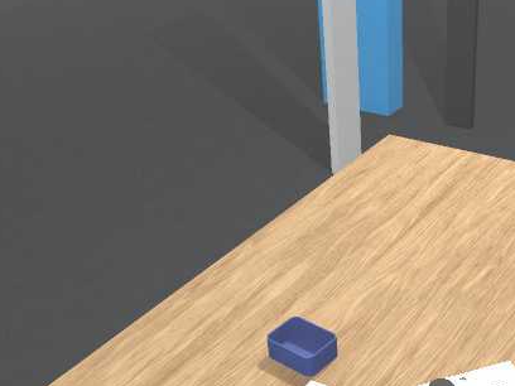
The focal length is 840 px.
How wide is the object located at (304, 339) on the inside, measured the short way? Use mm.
60
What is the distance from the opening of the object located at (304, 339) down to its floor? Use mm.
30
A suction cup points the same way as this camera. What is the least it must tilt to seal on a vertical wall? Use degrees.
28
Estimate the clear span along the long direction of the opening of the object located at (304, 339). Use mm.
79
